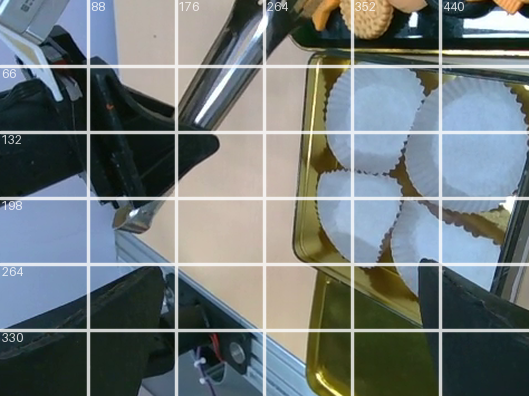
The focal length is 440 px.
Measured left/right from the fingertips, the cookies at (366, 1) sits 5.1 centimeters to the right.
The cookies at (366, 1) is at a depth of 31.2 centimeters.
